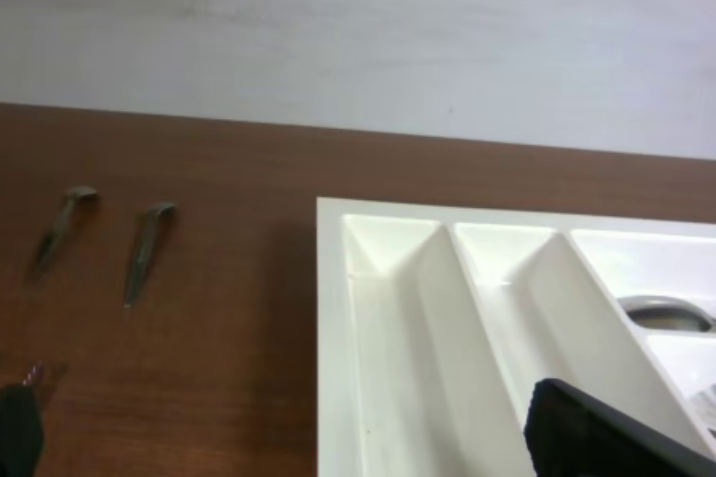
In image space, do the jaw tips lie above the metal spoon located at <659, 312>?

No.

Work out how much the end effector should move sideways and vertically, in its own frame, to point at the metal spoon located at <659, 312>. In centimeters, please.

Move 26.6 cm right and 14.3 cm down.

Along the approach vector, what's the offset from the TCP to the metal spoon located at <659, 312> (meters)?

About 0.232 m.

